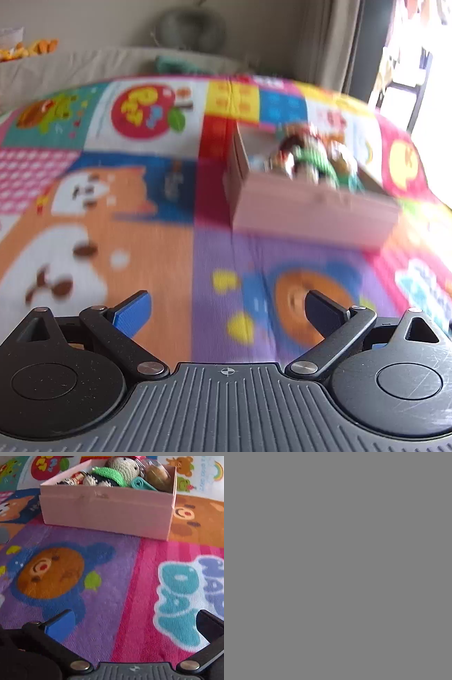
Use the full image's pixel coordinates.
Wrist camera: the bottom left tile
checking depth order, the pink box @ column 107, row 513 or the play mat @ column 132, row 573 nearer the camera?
play mat
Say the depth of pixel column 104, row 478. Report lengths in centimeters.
25.2
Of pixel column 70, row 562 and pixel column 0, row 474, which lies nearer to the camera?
pixel column 70, row 562
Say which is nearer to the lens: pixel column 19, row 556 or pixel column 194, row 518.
pixel column 19, row 556
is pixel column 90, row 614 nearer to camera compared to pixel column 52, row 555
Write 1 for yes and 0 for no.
1
